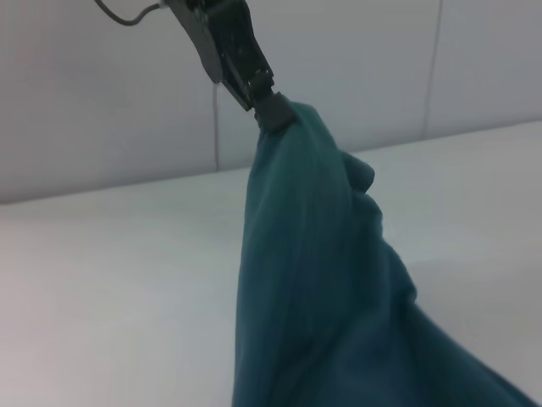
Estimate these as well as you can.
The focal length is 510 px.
**Question:** Check whether pixel (524, 40) lies at a greater depth than pixel (24, 176). (yes/no)
**Answer:** yes

**Question:** What's the camera depth reading for pixel (462, 176)?
**Answer:** 0.699m

**Question:** What's the camera depth reading for pixel (457, 279)?
**Answer:** 0.437m

**Question:** Along the viewing direction, how far away is pixel (30, 170)?
**Answer:** 0.630m

**Question:** If I'm looking through this camera, how far away is pixel (3, 222)?
**Answer:** 0.563m

